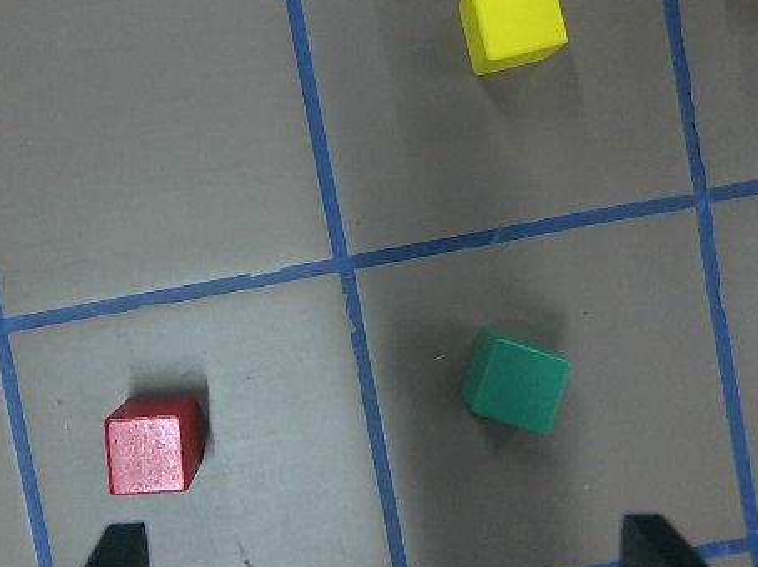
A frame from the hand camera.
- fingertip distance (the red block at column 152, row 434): 34.5 cm
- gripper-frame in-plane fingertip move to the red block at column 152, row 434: left: 11.8 cm and down: 8.8 cm
